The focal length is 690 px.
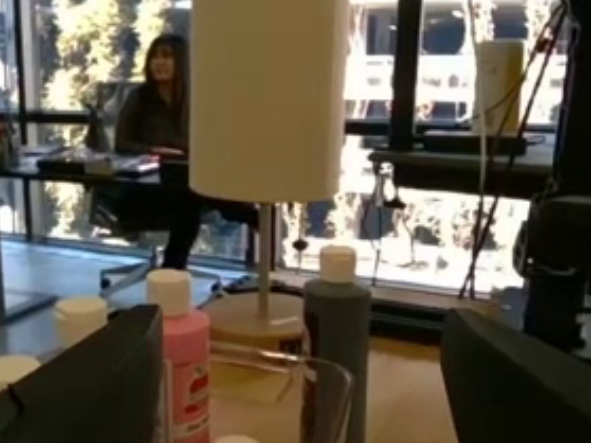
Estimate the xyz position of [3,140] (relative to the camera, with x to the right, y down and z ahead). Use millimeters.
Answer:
(-1082, -298, 2448)

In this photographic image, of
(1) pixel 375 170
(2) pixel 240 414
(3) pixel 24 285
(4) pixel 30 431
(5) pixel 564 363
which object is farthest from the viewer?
(3) pixel 24 285

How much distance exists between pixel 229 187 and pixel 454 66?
2.583 metres

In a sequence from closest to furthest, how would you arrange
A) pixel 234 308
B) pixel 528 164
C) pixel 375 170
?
pixel 234 308 → pixel 528 164 → pixel 375 170

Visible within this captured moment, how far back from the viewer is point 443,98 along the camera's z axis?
309.7 centimetres

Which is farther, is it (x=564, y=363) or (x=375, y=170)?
(x=375, y=170)

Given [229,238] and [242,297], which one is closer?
[242,297]

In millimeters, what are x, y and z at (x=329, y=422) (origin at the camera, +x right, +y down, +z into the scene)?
(24, 146, 503)

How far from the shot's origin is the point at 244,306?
2.501ft

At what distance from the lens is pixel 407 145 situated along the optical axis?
4.191 feet

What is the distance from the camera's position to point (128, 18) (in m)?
3.626

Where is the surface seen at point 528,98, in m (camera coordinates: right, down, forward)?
(0.476, -0.253, 1.453)

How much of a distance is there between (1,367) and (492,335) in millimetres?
237

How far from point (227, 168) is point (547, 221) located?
325mm

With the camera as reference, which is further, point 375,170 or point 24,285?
point 24,285

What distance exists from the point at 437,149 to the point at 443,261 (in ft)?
6.499

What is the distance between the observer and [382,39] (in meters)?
3.205

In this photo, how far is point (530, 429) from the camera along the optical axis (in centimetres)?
8.2

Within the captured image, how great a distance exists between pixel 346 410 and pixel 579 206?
209 millimetres

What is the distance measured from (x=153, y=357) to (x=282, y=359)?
585mm

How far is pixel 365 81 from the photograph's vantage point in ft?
10.674

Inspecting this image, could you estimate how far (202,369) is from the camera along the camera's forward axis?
16.37 inches

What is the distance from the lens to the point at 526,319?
725 mm
